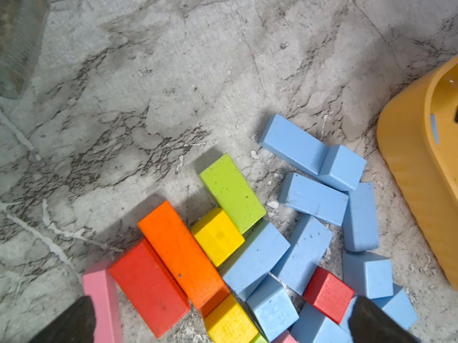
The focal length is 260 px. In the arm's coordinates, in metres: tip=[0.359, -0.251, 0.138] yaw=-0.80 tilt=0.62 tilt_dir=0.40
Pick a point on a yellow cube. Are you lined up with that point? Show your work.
Yellow cube: pixel (218, 237)
Going straight down, the gripper lands at: (182, 246)
Gap right in the image ≈ 0.025 m
Gap up in the image ≈ 0.008 m
Image right, in the arm's axes = (cos(yaw), sin(yaw)) = (cos(-0.80), sin(-0.80)) = (0.697, -0.717)
Image up, in the arm's axes = (-sin(yaw), cos(yaw)) = (0.717, 0.697)
Move = gap right × image right + gap up × image up = 0.025 × (0.697, -0.717) + 0.008 × (0.717, 0.697) = (0.023, -0.012) m
New position = tip + move = (0.359, -0.251) + (0.023, -0.012) = (0.382, -0.263) m
Length of the move = √(0.023² + (-0.012)²) = 0.026 m
Lined up (within 0.02 m)? 0.026 ≥ 0.02, so no
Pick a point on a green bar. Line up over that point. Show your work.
Green bar: pixel (223, 179)
Going straight down, the gripper lands at: (182, 246)
Gap right in the image ≈ 0.033 m
Gap up in the image ≈ 0.049 m
Image right, in the arm's axes = (cos(yaw), sin(yaw)) = (cos(-0.80), sin(-0.80)) = (0.697, -0.717)
Image up, in the arm's axes = (-sin(yaw), cos(yaw)) = (0.717, 0.697)
Move = gap right × image right + gap up × image up = 0.033 × (0.697, -0.717) + 0.049 × (0.717, 0.697) = (0.058, 0.010) m
New position = tip + move = (0.359, -0.251) + (0.058, 0.010) = (0.417, -0.241) m
Length of the move = √(0.058² + 0.010²) = 0.059 m
Lined up already (within 0.02 m)? 0.059 ≥ 0.02, so no
